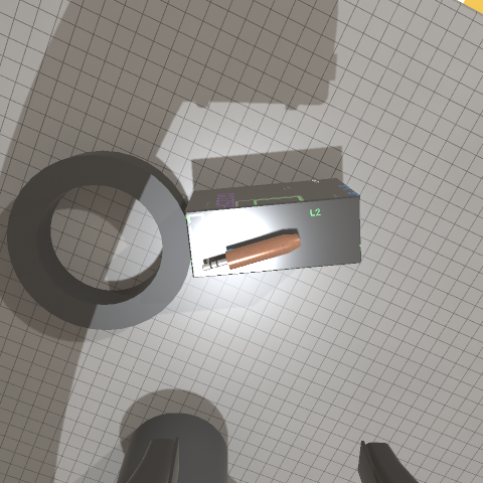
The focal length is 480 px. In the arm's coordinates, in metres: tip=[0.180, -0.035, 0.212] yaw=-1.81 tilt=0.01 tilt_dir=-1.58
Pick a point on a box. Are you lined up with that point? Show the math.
Box: at (275, 215)
Spot straight below the gripper: (248, 256)
Error right in the image ≈ 0.014 m
Error up in the image ≈ 0.019 m
Image right, in the arm's axes = (cos(yaw), sin(yaw)) = (cos(-1.81), sin(-1.81)) = (-0.237, -0.972)
Image up, in the arm's axes = (-sin(yaw), cos(yaw)) = (0.972, -0.237)
Move = error right × image right + error up × image up = 0.014 × (-0.237, -0.972) + 0.019 × (0.972, -0.237) = (0.015, -0.018) m
Target = tip + move = (0.180, -0.035) + (0.015, -0.018) = (0.195, -0.053) m
Length of the move = √(0.015² + (-0.018)²) = 0.023 m
Lined up (within 0.02 m)? 0.023 ≥ 0.02, so no
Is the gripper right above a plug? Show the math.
Plug: at (257, 252)
Spot straight below the gripper: (248, 256)
Error right in the image ≈ 0.004 m
Error up in the image ≈ 0.002 m
Image right, in the arm's axes = (cos(yaw), sin(yaw)) = (cos(-1.81), sin(-1.81)) = (-0.237, -0.972)
Image up, in the arm's axes = (-sin(yaw), cos(yaw)) = (0.972, -0.237)
Move = error right × image right + error up × image up = 0.004 × (-0.237, -0.972) + 0.002 × (0.972, -0.237) = (0.001, -0.004) m
Target = tip + move = (0.180, -0.035) + (0.001, -0.004) = (0.181, -0.039) m
Length of the move = √(0.001² + (-0.004)²) = 0.004 m
Lined up (within 0.02 m)? 0.004 < 0.02, so yes
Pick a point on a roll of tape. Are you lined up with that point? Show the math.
Roll of tape: at (55, 278)
Spot straight below the gripper: (248, 256)
Error right in the image ≈ -0.118 m
Error up in the image ≈ -0.035 m
Image right, in the arm's axes = (cos(yaw), sin(yaw)) = (cos(-1.81), sin(-1.81)) = (-0.237, -0.972)
Image up, in the arm's axes = (-sin(yaw), cos(yaw)) = (0.972, -0.237)
Move = error right × image right + error up × image up = -0.118 × (-0.237, -0.972) + (-0.035) × (0.972, -0.237) = (-0.006, 0.123) m
Target = tip + move = (0.180, -0.035) + (-0.006, 0.123) = (0.174, 0.088) m
Length of the move = √((-0.006)² + 0.123²) = 0.123 m
Lined up (within 0.02 m)? 0.123 ≥ 0.02, so no
